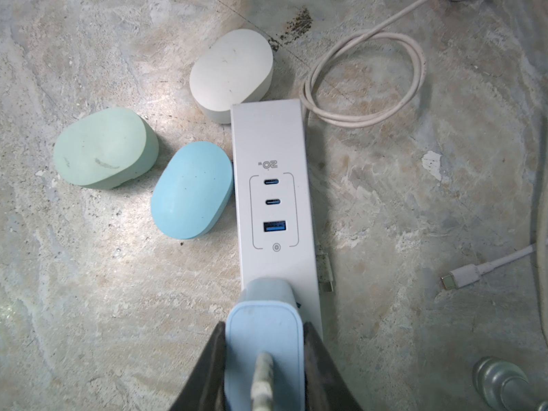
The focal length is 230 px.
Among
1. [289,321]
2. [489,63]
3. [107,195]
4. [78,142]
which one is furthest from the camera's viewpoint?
[489,63]

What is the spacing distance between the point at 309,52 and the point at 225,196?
0.12m

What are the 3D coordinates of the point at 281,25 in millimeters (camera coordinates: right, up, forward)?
(5, 131, 179)

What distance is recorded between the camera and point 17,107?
0.526 feet

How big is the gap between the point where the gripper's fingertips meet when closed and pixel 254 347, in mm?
17

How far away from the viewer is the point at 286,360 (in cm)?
7.9

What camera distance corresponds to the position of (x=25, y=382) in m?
0.14

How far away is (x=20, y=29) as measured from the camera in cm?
16.7

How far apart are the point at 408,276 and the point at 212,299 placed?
0.14m

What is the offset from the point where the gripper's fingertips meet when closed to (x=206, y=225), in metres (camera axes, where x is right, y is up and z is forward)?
(-0.035, 0.039, 0.040)

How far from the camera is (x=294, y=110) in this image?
0.455ft

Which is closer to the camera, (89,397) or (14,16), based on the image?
(89,397)

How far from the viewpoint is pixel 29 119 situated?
16.0 cm

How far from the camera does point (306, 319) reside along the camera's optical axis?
12.9cm

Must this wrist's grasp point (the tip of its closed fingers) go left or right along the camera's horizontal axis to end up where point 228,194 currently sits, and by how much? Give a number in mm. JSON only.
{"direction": "left", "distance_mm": 23}

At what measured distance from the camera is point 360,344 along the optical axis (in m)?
0.16

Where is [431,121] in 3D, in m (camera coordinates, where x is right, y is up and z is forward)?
(0.116, 0.059, 0.178)

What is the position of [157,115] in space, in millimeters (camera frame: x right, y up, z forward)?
(-87, 62, 166)

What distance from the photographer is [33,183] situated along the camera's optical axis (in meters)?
0.16

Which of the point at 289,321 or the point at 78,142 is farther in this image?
the point at 78,142

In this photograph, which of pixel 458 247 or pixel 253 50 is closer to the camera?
pixel 253 50

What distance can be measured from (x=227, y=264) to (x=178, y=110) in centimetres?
11.2

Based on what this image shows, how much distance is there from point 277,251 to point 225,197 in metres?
0.04

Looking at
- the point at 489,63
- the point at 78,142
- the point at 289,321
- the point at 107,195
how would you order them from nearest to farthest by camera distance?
1. the point at 289,321
2. the point at 78,142
3. the point at 107,195
4. the point at 489,63

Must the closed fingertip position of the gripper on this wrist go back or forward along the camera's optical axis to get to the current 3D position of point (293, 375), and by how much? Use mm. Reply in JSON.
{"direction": "back", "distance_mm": 17}

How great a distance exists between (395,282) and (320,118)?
0.394 feet

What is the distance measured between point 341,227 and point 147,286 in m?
0.14
